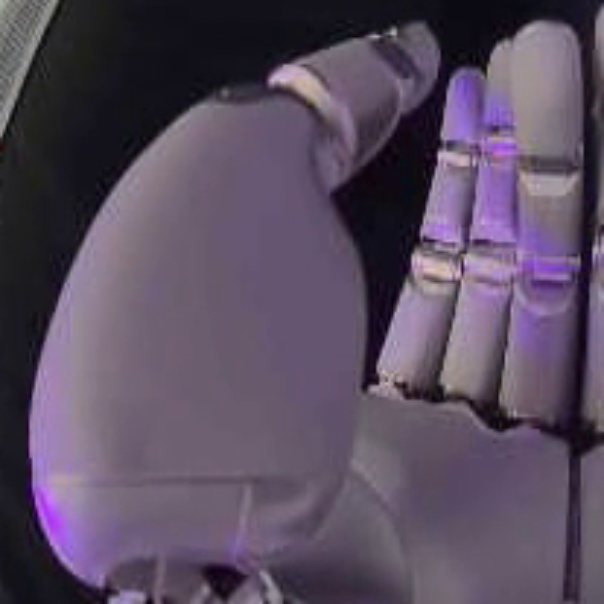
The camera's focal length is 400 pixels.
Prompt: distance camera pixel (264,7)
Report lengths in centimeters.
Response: 66.2 centimeters

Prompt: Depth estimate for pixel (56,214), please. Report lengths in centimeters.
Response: 88.9 centimeters

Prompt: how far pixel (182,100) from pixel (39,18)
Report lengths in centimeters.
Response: 78.5 centimeters

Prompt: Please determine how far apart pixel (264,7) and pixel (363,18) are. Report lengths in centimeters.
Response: 21.1 centimeters

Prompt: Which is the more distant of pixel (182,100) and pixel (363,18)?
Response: Pixel (182,100)

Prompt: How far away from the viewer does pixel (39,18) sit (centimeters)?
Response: 100.2 centimeters

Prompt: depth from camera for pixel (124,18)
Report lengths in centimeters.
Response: 84.2 centimeters

